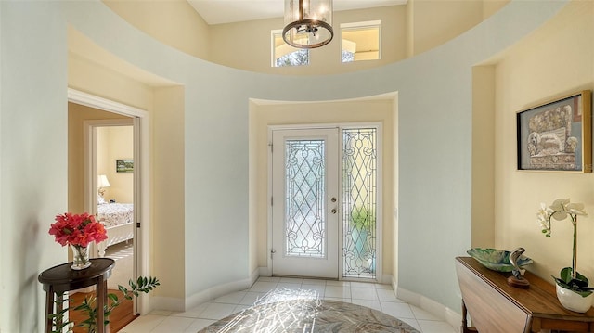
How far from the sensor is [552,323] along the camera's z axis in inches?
50.6

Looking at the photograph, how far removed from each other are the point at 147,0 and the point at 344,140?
2.66 m

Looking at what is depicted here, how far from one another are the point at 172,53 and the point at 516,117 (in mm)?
3031

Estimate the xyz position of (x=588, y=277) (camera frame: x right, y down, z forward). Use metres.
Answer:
(1.63, 0.62, 1.43)

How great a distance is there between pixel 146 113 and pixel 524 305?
3.28 meters

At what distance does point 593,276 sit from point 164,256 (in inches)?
130

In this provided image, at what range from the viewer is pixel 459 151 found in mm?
2318

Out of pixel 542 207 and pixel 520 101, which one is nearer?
pixel 542 207

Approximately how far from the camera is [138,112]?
2.52m

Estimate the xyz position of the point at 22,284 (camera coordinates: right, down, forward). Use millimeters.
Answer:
(-1438, 618, 1344)

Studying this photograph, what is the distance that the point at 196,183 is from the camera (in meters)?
2.76

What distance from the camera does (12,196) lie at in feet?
4.27

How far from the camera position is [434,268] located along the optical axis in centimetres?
257

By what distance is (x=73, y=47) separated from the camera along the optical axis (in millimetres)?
1814

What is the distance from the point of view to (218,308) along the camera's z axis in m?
2.75

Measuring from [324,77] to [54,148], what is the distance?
2617 millimetres

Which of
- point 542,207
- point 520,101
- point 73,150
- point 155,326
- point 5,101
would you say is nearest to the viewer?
point 5,101

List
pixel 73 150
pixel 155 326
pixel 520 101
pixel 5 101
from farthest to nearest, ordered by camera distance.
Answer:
pixel 73 150 → pixel 155 326 → pixel 520 101 → pixel 5 101

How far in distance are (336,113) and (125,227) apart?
14.0 ft

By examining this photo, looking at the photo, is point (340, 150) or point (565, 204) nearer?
point (565, 204)

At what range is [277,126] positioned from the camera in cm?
349

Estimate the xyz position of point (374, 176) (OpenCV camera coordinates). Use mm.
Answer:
(1010, 133, 3338)

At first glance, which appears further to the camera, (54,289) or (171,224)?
(171,224)
